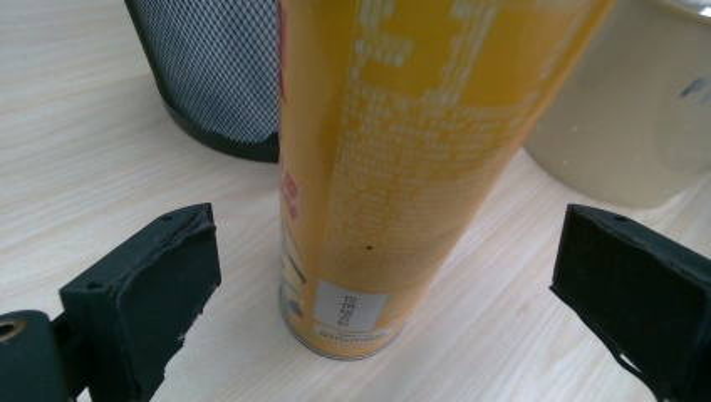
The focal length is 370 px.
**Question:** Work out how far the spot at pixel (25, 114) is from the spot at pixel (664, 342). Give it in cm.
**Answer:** Just about 34.5 centimetres.

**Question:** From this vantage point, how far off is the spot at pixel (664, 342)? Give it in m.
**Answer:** Somewhere near 0.063 metres.

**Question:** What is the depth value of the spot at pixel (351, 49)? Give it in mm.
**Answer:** It's about 68 millimetres away.

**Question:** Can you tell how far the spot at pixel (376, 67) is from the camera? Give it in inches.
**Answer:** Roughly 2.7 inches from the viewpoint.

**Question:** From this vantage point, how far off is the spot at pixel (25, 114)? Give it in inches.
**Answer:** It's 9.7 inches away.

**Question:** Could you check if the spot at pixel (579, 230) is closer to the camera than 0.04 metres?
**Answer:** No

